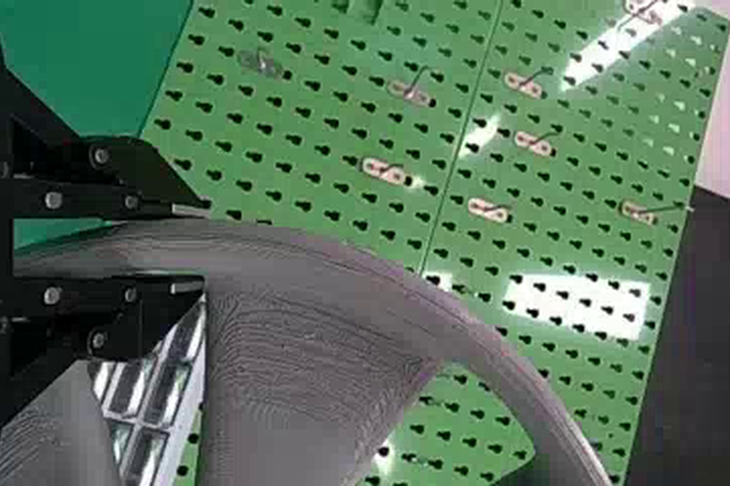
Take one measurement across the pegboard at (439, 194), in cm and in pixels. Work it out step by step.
Physical span ≈ 98.8 cm
Endpoints: (146, 126), (677, 249)
Span in pixels = sqrt((677 - 146)^2 + (249 - 126)^2) = 545 px
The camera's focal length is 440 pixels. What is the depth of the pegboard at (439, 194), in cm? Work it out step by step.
Distance = focal length * physical span / span in pixels = 440 * 98.8 / 545 = 79.8 cm
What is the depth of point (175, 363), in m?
0.523
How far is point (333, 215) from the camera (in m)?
0.745
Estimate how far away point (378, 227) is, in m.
0.741
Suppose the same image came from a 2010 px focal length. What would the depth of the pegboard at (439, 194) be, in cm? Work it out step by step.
Distance = focal length * physical span / span in pixels = 2010 * 98.8 / 545 = 364.4 cm
